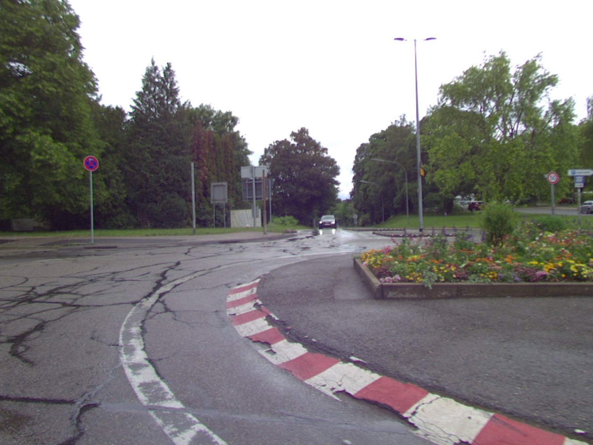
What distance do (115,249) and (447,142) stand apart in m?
33.2

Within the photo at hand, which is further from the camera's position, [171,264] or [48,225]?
[48,225]

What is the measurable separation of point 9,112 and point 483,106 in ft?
136

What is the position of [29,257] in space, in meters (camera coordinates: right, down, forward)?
(-8.25, 1.05, 14.18)

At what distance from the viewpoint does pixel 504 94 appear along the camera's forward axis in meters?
41.2

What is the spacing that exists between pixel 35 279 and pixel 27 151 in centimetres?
1532

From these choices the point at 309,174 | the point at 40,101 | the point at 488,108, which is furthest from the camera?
the point at 309,174

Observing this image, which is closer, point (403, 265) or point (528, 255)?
point (403, 265)

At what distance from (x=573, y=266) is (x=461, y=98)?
137 ft

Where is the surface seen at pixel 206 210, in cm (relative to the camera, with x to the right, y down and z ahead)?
(-757, -99, 3861)

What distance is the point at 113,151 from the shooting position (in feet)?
114

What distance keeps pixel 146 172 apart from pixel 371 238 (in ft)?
66.2

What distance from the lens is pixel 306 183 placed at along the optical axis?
250ft

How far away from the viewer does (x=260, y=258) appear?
13.3 metres

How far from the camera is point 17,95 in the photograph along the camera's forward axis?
22.5 meters

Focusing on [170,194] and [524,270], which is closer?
[524,270]

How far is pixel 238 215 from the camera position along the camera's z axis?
4300 centimetres

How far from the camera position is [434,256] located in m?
6.97

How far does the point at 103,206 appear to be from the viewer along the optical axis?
33.8m

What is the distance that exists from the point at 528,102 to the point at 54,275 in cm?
4571

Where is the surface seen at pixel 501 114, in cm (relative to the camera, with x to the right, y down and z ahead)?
(1805, -932, 4095)

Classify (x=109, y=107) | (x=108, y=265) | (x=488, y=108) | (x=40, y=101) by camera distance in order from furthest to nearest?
(x=488, y=108) → (x=109, y=107) → (x=40, y=101) → (x=108, y=265)

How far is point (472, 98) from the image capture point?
155 ft
